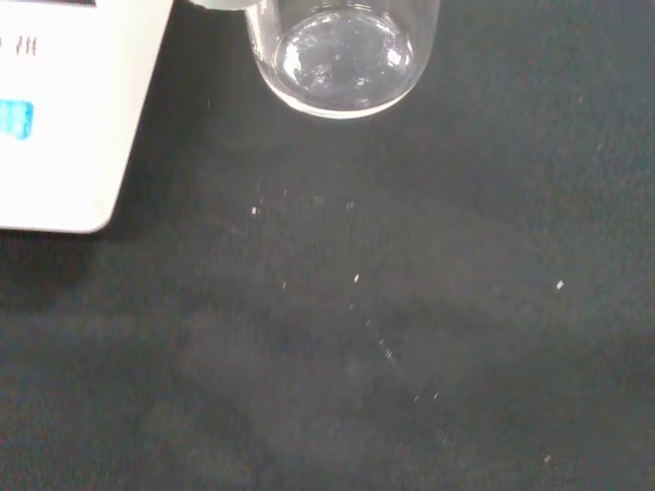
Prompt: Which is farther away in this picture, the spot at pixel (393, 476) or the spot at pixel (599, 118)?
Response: the spot at pixel (599, 118)

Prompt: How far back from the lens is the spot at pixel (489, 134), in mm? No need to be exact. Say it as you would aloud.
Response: two hundred sixty-eight millimetres

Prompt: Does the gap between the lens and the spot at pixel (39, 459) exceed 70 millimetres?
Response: yes

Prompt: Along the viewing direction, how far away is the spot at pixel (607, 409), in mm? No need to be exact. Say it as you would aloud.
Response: two hundred millimetres

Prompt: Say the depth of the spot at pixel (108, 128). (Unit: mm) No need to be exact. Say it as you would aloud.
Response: one hundred ninety-five millimetres

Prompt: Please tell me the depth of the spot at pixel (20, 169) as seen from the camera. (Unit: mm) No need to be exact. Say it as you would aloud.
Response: one hundred eighty-six millimetres

